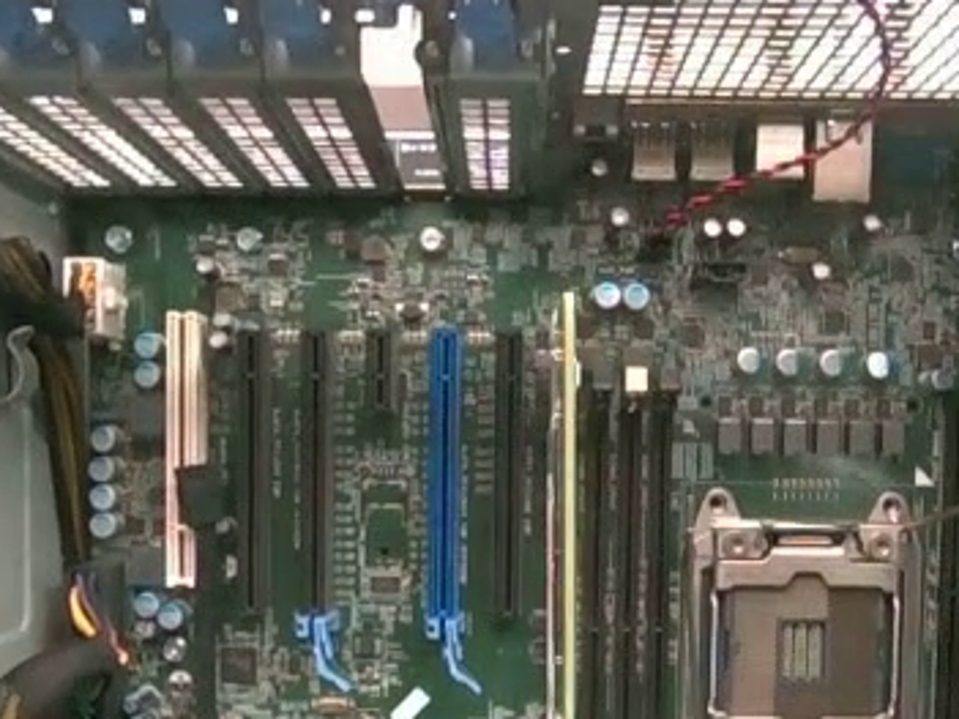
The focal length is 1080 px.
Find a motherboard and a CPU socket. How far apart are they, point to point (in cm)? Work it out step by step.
Motherboard: pixel (640, 512), depth: about 34.6 cm
CPU socket: pixel (799, 608), depth: about 34.6 cm
Offset in the image plane: about 6.0 cm
Depth offset = 34.6 - 34.6 = 0.0 cm
Distance = sqrt(offset in the image plane^2 + depth offset^2) = sqrt(6.0^2 + 0.0^2) = 6.0 cm
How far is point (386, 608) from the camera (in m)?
0.349
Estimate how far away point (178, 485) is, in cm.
32.4
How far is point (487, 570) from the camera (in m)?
0.348
